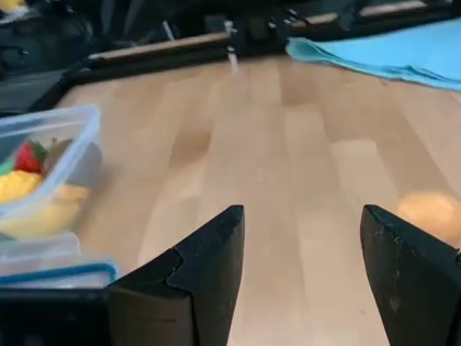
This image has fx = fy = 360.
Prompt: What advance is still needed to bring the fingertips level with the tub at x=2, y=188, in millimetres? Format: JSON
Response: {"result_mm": 211}

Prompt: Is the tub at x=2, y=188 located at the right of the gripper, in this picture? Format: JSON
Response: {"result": false}

